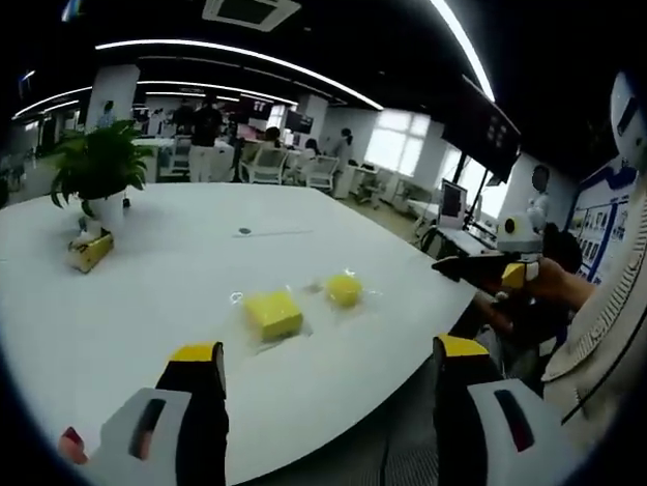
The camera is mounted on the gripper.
Comparing how far the surface at <176, 138> and the surface at <299, 97> are from the camera, the farther is the surface at <299, 97>.
The depth of the surface at <183, 315> is 0.32 m.
From where the picture was taken, the surface at <425, 149> is about 4.58 m away.
As for the surface at <183, 192> and the surface at <333, 284>, the farther away is the surface at <183, 192>.
The 3D distance between the surface at <183, 315> and the surface at <176, 138> comes to 3.05 m.
In this image, the depth of the surface at <347, 208> is roughly 1.24 m.
The real-world distance between the surface at <425, 149> and the surface at <347, 208> is approximately 4.59 m.
